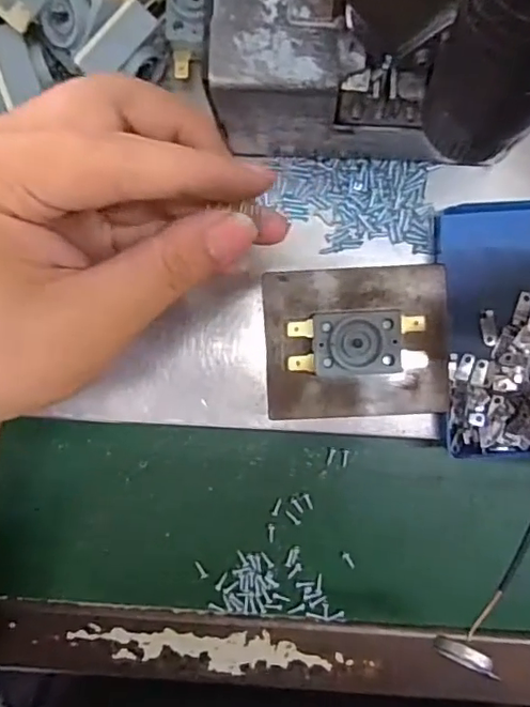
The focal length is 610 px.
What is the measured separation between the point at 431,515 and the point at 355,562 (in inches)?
1.83

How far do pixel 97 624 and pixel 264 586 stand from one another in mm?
91

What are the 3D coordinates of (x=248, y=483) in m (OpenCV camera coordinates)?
(-0.008, 0.069, 0.312)

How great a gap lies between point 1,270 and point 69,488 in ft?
0.58

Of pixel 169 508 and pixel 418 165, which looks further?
pixel 169 508

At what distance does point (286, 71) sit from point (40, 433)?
8.46 inches

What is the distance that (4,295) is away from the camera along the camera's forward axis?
179 millimetres

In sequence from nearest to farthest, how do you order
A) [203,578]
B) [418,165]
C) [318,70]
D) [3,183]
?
[3,183], [318,70], [418,165], [203,578]

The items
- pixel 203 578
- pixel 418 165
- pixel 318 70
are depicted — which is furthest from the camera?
pixel 203 578

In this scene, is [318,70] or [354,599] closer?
[318,70]

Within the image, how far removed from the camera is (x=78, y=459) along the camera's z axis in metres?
0.32

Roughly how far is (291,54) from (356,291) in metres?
0.10

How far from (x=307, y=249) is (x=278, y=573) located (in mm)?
166

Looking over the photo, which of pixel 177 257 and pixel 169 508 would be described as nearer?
pixel 177 257

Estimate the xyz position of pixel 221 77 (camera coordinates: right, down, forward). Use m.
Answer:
(-0.014, -0.092, 0.210)

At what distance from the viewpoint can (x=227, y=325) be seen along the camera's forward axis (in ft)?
0.94

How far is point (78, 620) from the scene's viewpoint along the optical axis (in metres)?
0.32

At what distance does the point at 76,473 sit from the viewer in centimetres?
32.0

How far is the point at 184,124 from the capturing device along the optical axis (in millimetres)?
190

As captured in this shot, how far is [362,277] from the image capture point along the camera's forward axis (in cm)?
26.1

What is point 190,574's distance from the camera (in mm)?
314

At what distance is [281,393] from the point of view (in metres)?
0.26

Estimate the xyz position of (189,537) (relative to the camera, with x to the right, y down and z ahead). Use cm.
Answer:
(-4.0, 9.7, 31.4)
